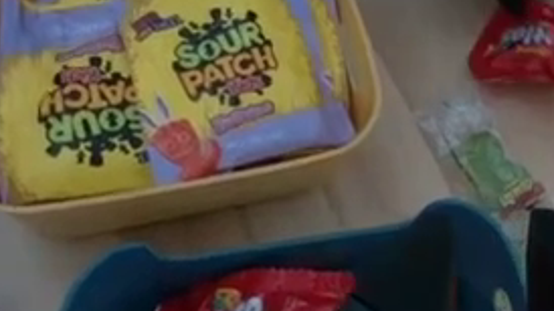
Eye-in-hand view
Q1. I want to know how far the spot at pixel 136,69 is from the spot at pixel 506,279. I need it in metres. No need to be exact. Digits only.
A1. 0.16

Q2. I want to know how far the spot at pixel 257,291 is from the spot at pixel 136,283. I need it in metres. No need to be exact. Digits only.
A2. 0.04

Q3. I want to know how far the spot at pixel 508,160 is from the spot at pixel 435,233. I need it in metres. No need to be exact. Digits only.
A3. 0.23

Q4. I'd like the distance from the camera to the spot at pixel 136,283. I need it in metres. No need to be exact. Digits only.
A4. 0.25

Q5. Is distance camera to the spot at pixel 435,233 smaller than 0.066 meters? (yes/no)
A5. No

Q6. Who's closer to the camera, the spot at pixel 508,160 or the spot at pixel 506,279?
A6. spot at pixel 506,279

